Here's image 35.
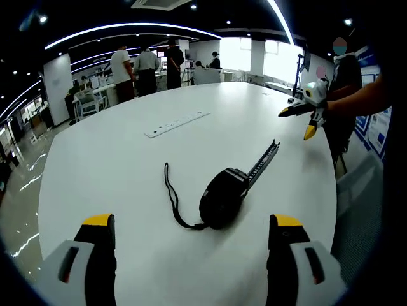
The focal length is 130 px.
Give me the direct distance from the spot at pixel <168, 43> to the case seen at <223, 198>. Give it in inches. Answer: 140.6 inches
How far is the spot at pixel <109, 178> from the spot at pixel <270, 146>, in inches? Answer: 17.5 inches
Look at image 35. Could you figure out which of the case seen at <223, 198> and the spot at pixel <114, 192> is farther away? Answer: The spot at pixel <114, 192>
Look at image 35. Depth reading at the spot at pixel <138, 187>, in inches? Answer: 9.9 inches
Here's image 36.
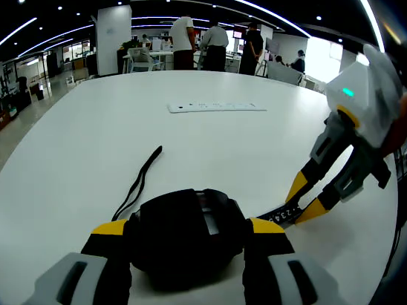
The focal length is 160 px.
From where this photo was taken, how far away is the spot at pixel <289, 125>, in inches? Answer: 15.4 inches
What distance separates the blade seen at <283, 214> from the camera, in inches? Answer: 6.3 inches
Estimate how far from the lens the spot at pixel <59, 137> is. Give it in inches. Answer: 9.2 inches
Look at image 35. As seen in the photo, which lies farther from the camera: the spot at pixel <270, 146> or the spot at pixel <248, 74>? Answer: The spot at pixel <248, 74>
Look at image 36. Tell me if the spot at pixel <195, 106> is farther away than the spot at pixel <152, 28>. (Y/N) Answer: N
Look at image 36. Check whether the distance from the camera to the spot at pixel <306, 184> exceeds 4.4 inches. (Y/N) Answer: Y
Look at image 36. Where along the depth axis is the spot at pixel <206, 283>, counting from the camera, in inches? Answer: 4.2 inches
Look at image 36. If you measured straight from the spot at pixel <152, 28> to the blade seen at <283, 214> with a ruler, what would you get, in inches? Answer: 294.6 inches
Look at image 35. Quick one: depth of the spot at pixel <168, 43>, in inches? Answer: 92.2 inches
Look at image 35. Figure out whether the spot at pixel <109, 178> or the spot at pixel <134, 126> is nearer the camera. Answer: The spot at pixel <109, 178>
